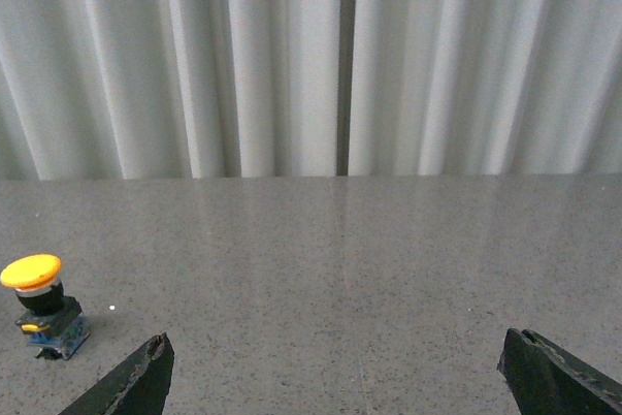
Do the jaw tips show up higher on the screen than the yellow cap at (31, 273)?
No.
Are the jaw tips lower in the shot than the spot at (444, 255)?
Yes.
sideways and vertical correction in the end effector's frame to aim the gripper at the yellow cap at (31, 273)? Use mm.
Left 192mm; down 86mm.
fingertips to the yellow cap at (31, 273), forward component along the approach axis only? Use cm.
16cm.
